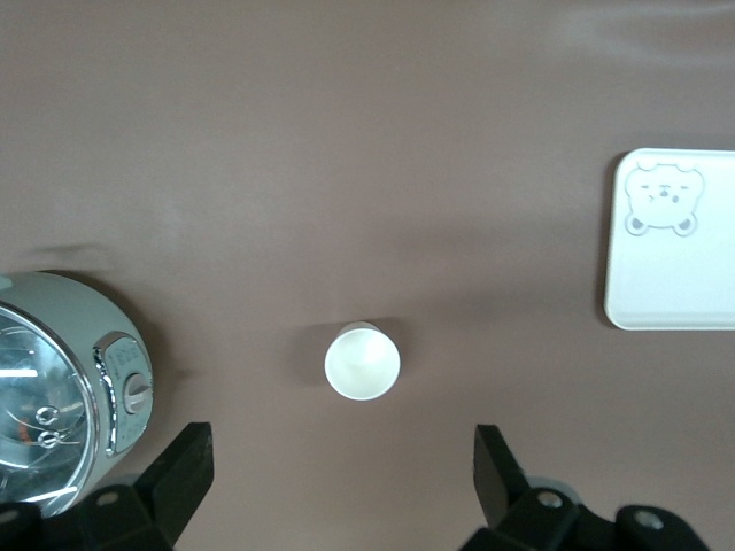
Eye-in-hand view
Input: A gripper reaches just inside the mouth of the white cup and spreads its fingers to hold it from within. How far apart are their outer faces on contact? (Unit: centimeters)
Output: 7
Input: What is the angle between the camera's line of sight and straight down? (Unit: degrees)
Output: 7
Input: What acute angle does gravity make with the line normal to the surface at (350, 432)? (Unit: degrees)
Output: 0
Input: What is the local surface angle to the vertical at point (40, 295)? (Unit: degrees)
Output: 5
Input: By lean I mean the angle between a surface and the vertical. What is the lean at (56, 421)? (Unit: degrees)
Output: 80
